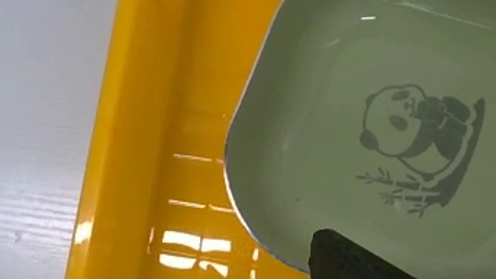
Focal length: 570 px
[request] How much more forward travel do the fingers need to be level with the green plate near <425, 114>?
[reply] 10.1 cm
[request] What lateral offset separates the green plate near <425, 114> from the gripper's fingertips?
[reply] right 12.1 cm
